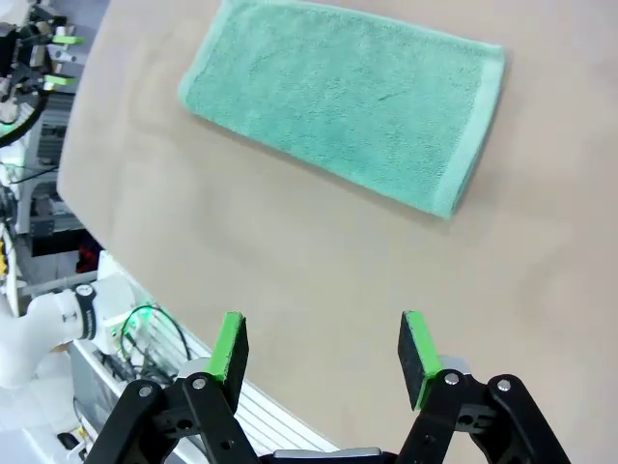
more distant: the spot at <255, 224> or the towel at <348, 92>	The spot at <255, 224>
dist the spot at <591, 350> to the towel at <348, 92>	13.6 inches
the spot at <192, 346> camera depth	26.3 inches
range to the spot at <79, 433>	37.0 inches
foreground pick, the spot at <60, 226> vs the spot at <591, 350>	The spot at <591, 350>
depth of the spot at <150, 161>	18.7 inches
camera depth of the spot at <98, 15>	72.4 inches
